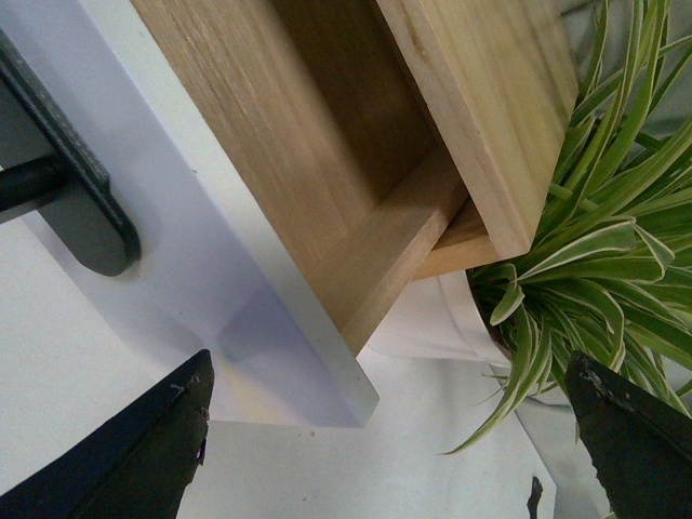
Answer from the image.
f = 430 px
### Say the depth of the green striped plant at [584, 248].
~175 millimetres

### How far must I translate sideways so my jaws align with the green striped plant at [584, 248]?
89 millimetres to the right

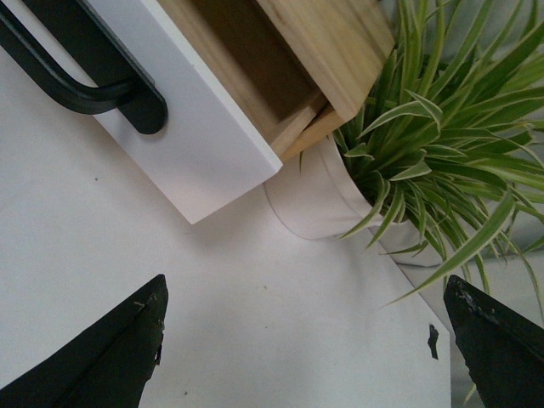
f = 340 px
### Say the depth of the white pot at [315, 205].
~405 millimetres

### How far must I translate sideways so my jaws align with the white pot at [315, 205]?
43 millimetres to the right

